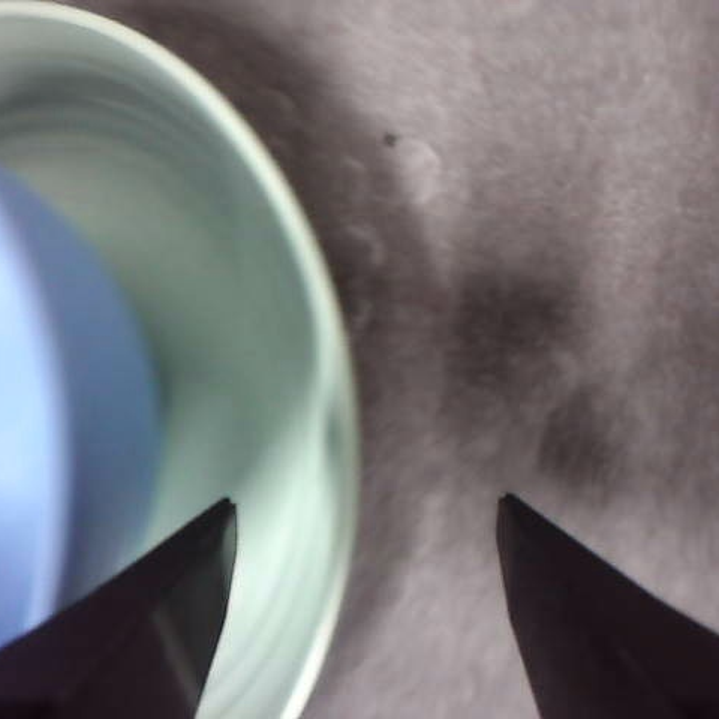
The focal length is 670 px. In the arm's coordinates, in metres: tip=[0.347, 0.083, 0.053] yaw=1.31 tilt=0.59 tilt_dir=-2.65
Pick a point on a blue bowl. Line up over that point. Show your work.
Blue bowl: pixel (17, 426)
Going straight down, the gripper lands at: (416, 499)
Error right in the picture ~ -0.101 m
Error up in the picture ~ 0.013 m
Picture right, in the arm's axes = (cos(yaw), sin(yaw)) = (cos(1.31), sin(1.31)) = (0.258, 0.966)
Picture up, in the arm's axes = (-sin(yaw), cos(yaw)) = (-0.966, 0.258)
Move = error right * picture right + error up * picture up = -0.101 * (0.258, 0.966) + 0.013 * (-0.966, 0.258) = (-0.039, -0.094) m
New position = tip + move = (0.347, 0.083) + (-0.039, -0.094) = (0.308, -0.011) m
Length of the move = sqrt((-0.039)**2 + (-0.094)**2) = 0.102 m
Already lined up (within 0.02 m)? 0.102 >= 0.02, so no
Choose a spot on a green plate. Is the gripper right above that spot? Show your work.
Green plate: pixel (77, 104)
Going straight down, the gripper lands at: (416, 499)
Error right in the picture ~ -0.090 m
Error up in the picture ~ 0.097 m
Picture right, in the arm's axes = (cos(yaw), sin(yaw)) = (cos(1.31), sin(1.31)) = (0.258, 0.966)
Picture up, in the arm's axes = (-sin(yaw), cos(yaw)) = (-0.966, 0.258)
Move = error right * picture right + error up * picture up = -0.090 * (0.258, 0.966) + 0.097 * (-0.966, 0.258) = (-0.117, -0.062) m
New position = tip + move = (0.347, 0.083) + (-0.117, -0.062) = (0.230, 0.021) m
Length of the move = sqrt((-0.117)**2 + (-0.062)**2) = 0.132 m
Lined up (within 0.02 m)? 0.132 >= 0.02, so no
